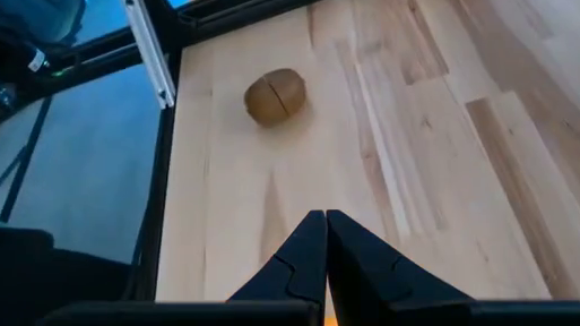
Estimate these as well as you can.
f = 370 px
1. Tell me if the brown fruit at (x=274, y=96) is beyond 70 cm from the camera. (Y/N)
N
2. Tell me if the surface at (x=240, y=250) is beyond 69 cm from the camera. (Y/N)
N
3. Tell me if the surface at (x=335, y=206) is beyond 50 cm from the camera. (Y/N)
N
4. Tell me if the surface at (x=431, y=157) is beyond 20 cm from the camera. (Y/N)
Y
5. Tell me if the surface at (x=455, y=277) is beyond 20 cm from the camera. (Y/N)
Y
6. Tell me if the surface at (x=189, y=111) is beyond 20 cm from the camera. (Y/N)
Y
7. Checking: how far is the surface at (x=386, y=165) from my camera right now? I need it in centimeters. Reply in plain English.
From the lens, the surface at (x=386, y=165) is about 33.0 cm away.
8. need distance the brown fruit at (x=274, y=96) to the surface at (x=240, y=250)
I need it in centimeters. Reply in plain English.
The distance separating the brown fruit at (x=274, y=96) and the surface at (x=240, y=250) is roughly 15.1 cm.
